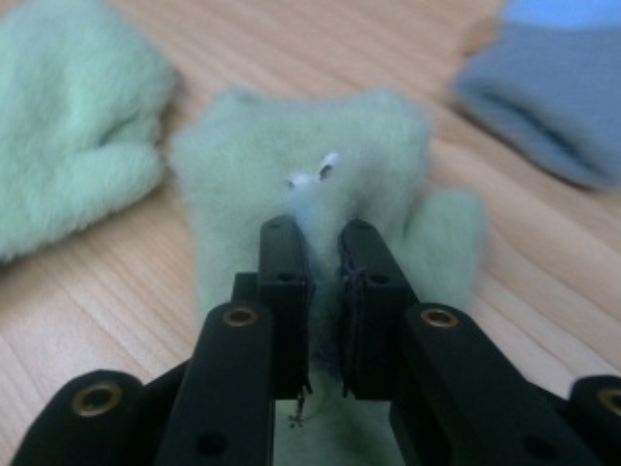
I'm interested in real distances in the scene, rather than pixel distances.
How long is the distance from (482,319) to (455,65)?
9.3cm

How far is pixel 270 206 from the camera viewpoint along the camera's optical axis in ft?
0.304

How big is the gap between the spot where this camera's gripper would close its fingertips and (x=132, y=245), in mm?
54

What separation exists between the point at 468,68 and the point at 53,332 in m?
0.148

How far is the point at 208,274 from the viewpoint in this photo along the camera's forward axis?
9.7cm

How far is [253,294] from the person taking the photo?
74mm

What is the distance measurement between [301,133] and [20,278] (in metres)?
0.095

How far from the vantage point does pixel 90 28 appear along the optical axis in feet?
0.405

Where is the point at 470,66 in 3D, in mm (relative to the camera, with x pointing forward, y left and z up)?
(138, -50, 53)

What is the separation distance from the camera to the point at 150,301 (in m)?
0.117

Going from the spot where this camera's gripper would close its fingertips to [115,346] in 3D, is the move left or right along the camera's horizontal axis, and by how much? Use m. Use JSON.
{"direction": "left", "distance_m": 0.053}

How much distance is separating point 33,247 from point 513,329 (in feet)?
0.438

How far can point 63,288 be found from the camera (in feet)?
0.387

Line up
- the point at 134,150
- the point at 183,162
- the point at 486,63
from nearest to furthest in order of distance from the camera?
the point at 183,162, the point at 134,150, the point at 486,63

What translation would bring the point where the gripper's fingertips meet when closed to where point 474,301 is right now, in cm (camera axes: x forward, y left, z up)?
(0.9, -4.7, -1.3)

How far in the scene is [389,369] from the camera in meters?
0.073

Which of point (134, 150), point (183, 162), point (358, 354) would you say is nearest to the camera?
point (358, 354)

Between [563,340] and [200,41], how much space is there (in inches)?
6.13

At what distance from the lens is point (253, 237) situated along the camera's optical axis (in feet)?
0.308

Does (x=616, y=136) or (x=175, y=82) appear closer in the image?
(x=616, y=136)

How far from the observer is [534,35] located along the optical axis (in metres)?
0.149

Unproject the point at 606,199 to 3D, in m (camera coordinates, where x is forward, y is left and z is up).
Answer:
(0.137, -0.090, 0.010)

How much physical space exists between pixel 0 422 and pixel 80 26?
0.380 feet

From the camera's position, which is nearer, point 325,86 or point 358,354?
point 358,354

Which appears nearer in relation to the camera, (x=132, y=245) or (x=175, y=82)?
(x=132, y=245)

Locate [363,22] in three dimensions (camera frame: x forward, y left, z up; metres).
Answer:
(0.166, -0.020, 0.082)

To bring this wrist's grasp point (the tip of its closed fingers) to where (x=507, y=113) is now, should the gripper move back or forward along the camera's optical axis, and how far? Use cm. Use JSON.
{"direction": "forward", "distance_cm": 2.1}
